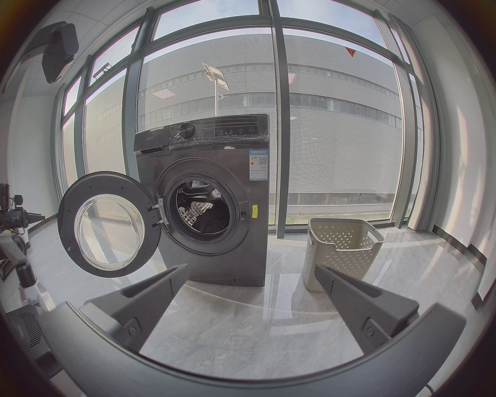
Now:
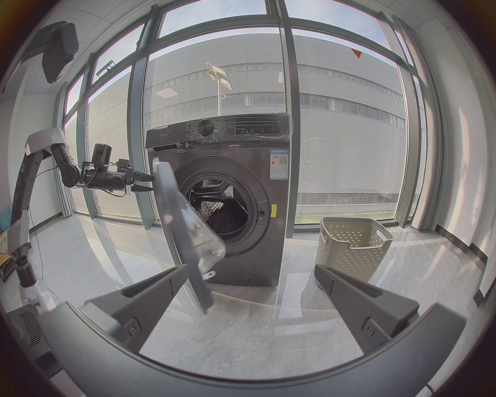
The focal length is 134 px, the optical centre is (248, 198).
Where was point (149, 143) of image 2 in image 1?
[136, 146]
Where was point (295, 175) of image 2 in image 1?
[286, 176]
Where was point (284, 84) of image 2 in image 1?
[276, 84]
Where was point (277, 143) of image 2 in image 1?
[256, 143]
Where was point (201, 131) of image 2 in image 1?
[183, 133]
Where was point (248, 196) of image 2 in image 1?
[229, 197]
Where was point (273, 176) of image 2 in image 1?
[253, 177]
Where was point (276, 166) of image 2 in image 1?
[256, 167]
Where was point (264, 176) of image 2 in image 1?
[244, 177]
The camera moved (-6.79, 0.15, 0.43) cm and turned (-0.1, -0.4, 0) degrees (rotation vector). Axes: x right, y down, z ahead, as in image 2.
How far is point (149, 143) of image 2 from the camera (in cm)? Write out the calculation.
In image 1: (136, 146)
Lens distortion: too large to triangulate
Depth by eye: about 45.1 cm
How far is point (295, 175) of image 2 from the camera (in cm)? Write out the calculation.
In image 1: (286, 176)
Lens distortion: small
Corrected for the turn = (286, 176) rotated by (0.1, 0.4, 0) degrees = (287, 176)
Shift in x = 287 - 295 = -8 px, too small to triangulate
Depth by eye: about 95.0 cm
